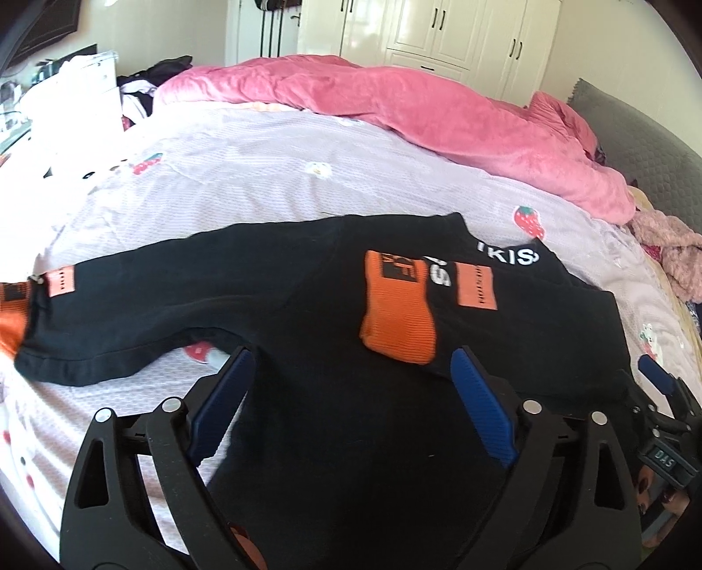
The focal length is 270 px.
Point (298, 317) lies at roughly 7 in from the camera.
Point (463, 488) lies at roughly 4 in from the camera.
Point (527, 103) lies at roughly 73 in from the camera.
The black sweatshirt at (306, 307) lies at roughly 7 in from the camera.
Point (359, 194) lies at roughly 12 in from the camera.
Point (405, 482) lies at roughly 5 in from the camera.
